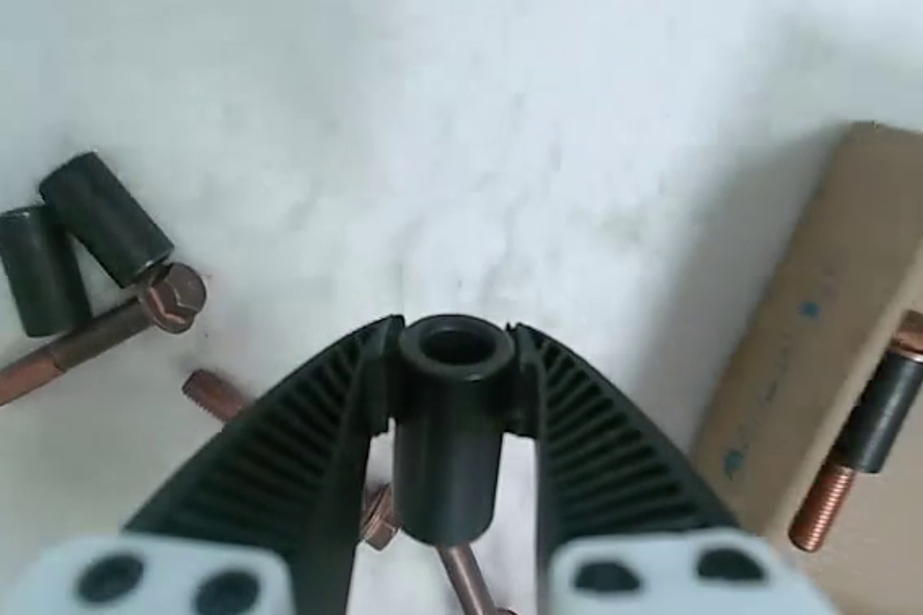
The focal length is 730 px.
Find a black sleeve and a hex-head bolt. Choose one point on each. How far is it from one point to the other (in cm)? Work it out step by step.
Black sleeve: pixel (449, 459), depth: about 12.2 cm
Hex-head bolt: pixel (90, 336), depth: about 20.0 cm
Difference across the image: about 10.0 cm
Depth difference = 20.0 - 12.2 = 7.8 cm
Total distance = sqrt(difference across the image^2 + depth difference^2) = sqrt(10.0^2 + 7.8^2) = 12.7 cm
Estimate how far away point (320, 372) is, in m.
0.12
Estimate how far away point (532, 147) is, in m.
0.20
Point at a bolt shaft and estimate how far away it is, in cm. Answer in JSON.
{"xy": [472, 581], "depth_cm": 21.6}
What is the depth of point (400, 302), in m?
0.21
